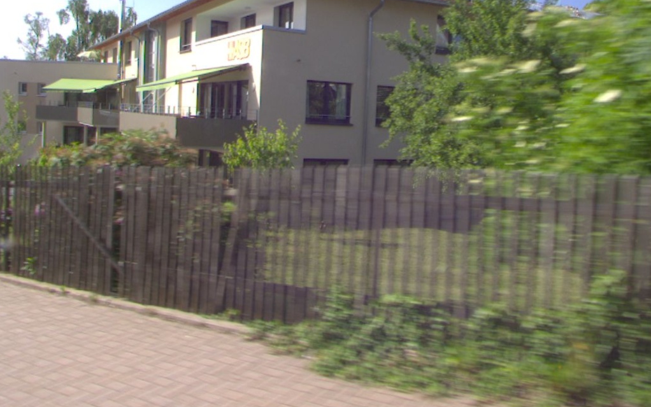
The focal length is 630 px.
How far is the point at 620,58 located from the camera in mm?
4052

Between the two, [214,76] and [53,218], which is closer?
[53,218]

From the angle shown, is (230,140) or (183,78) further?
(183,78)

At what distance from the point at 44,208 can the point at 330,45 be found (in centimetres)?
1841

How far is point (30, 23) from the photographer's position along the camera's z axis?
67.9 meters

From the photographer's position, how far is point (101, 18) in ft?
216

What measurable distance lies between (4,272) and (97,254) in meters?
1.69

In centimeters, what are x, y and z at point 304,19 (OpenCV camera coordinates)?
(-83, -673, 2330)

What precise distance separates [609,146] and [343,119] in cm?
2117

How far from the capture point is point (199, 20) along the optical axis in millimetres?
29439

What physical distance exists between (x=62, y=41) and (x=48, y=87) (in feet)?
77.7

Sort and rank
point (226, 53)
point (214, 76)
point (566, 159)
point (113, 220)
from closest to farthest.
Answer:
point (566, 159)
point (113, 220)
point (214, 76)
point (226, 53)

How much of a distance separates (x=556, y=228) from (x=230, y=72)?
23032 millimetres

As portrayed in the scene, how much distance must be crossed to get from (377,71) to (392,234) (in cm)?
2153

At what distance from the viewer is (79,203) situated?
6.27 meters

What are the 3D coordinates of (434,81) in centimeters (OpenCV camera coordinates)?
(291, -315, 1651)

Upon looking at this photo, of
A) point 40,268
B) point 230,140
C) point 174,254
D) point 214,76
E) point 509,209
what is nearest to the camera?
point 509,209

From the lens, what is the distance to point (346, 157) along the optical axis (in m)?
24.8

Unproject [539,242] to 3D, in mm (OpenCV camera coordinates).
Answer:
(1234, 213, 3664)

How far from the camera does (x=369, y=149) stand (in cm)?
2531

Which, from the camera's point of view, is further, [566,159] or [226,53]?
[226,53]

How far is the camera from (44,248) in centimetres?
669

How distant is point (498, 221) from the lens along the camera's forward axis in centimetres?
420
